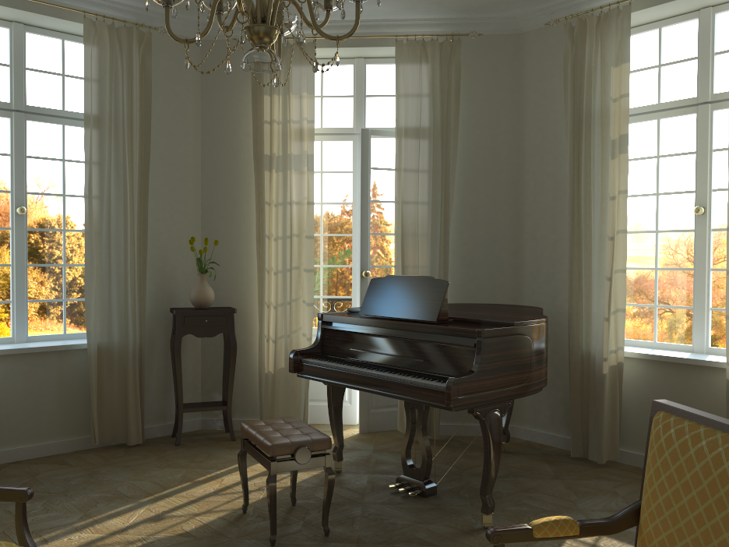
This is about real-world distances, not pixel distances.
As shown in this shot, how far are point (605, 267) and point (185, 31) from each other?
4037mm

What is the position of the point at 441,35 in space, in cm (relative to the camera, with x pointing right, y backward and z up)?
(65, -584, 200)

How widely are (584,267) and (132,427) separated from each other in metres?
3.82

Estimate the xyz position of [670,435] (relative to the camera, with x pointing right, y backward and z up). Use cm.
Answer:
(92, -208, -49)

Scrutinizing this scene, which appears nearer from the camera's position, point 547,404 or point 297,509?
point 297,509

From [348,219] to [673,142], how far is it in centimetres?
279

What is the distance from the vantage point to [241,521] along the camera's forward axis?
403 centimetres

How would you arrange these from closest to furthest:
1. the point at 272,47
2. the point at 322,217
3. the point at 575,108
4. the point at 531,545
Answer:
the point at 272,47
the point at 531,545
the point at 575,108
the point at 322,217

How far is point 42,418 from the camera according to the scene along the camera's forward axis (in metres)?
5.33

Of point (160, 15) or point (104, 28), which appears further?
point (160, 15)

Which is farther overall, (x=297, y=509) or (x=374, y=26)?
(x=374, y=26)

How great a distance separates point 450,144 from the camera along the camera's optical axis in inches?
229

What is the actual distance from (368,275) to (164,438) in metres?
2.24

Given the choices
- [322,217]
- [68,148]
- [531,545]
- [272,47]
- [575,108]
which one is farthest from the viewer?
[322,217]

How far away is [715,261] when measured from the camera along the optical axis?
5.08 metres

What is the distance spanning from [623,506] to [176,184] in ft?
14.1

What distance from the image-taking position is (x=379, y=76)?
6.38m

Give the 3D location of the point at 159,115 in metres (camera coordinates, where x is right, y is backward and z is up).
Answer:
(-1.76, -5.92, 1.35)

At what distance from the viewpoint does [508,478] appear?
4.87 m

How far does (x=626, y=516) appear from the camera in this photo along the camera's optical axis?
221 centimetres

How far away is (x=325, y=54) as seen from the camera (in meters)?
6.29

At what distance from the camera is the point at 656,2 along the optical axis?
5.07 meters

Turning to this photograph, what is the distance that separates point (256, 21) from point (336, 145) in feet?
13.9
